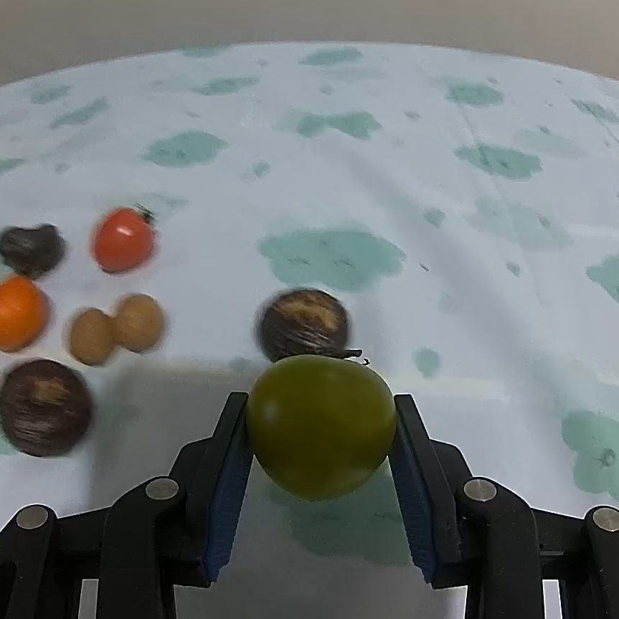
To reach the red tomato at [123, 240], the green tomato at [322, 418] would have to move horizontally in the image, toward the left.
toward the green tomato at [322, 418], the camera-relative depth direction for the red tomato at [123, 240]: closer
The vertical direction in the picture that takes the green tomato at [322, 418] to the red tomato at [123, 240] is up.
